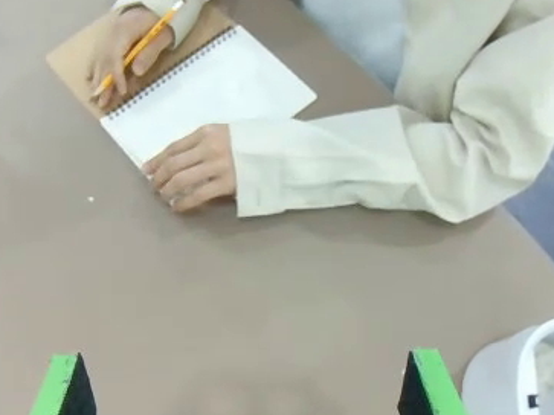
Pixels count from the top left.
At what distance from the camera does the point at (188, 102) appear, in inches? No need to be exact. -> I'd say 25 in.
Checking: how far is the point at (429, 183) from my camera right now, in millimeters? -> The camera is 527 mm from the point at (429, 183).
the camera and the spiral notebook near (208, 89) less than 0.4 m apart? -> No
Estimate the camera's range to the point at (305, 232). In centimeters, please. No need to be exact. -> Around 57 cm.
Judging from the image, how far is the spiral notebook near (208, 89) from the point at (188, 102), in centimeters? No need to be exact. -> Around 3 cm, point to point.
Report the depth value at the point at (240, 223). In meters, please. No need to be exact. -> Looks like 0.57 m.
